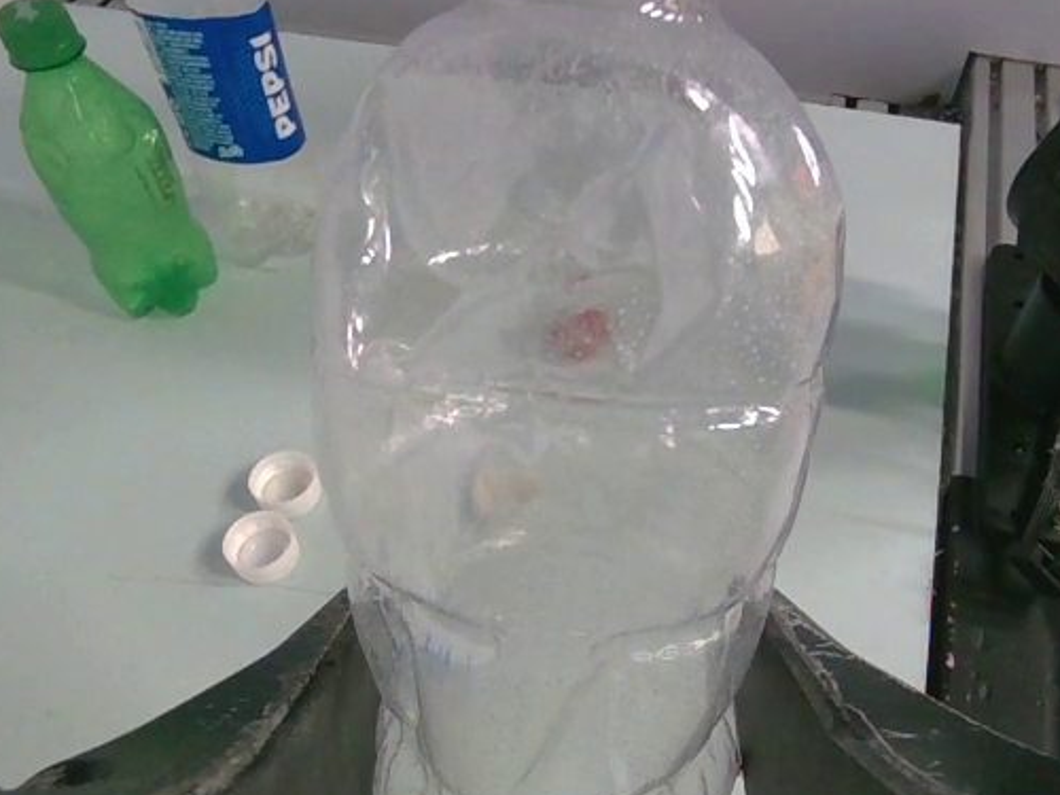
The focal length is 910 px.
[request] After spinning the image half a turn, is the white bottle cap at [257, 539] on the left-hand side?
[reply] no
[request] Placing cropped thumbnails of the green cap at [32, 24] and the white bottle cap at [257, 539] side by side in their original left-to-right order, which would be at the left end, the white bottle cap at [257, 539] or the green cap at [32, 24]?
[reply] the green cap
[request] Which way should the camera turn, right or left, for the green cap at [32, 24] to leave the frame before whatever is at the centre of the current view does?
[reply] right
